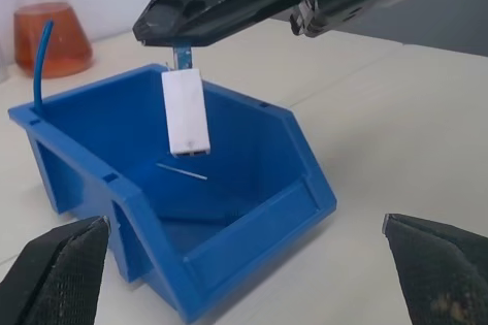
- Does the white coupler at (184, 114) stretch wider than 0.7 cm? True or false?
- True
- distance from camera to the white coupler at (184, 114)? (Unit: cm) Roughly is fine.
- 17 cm
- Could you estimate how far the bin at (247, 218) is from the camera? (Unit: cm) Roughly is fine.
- 21 cm
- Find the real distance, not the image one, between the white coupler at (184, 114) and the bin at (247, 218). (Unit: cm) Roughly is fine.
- 7 cm
